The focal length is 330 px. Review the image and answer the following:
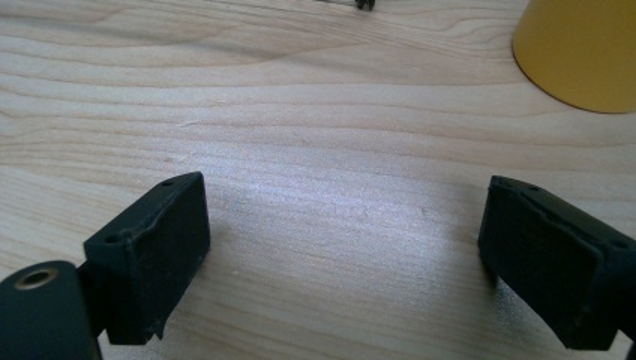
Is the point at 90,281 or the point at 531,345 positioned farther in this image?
the point at 531,345

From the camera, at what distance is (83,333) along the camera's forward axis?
1.82 inches

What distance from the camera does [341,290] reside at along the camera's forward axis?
9.4 centimetres

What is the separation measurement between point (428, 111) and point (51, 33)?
0.162 m

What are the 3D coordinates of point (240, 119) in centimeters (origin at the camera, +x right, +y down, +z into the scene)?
(-2.8, -2.2, 12.0)

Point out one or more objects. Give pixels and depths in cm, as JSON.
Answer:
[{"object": "orange cup", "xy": [581, 51], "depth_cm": 10.7}]

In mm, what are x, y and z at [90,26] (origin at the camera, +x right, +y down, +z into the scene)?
(-100, -68, 142)

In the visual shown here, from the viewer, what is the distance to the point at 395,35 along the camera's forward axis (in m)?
0.141

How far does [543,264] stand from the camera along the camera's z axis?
68 millimetres

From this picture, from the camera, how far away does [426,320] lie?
0.090 m

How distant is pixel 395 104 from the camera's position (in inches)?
4.87

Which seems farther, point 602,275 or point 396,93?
point 396,93

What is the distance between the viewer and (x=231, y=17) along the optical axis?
0.476ft

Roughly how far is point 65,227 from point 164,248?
58 mm

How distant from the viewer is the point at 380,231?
0.101m

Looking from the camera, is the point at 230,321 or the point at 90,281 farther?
the point at 230,321

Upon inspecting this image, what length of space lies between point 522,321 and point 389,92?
3.42 inches

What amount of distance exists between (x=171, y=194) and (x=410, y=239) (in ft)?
0.225
